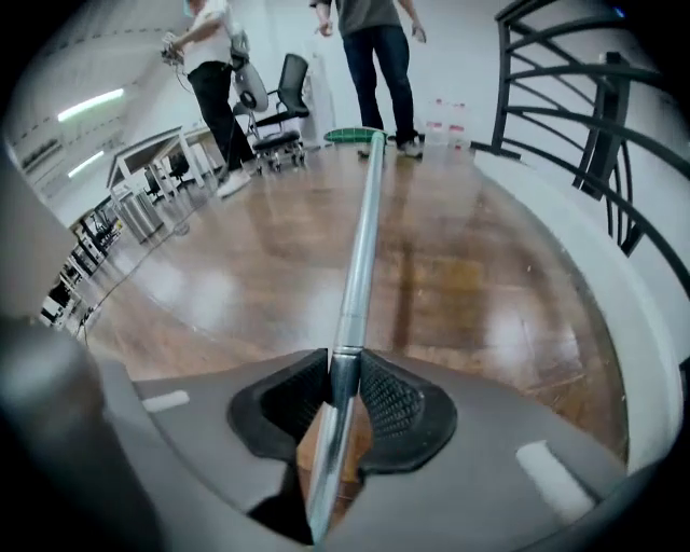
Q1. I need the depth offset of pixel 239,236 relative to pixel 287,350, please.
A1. 220 millimetres

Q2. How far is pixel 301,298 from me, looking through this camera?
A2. 274 millimetres

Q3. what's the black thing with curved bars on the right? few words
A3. a railing

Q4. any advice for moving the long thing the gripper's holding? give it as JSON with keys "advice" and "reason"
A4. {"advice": "keep a firm grip and swing it slowly, keeping the far end clear of people", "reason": "it is long and its far end points toward someone standing nearby"}

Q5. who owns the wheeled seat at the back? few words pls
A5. can't tell from the photo

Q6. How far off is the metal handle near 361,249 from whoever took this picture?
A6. 126 millimetres

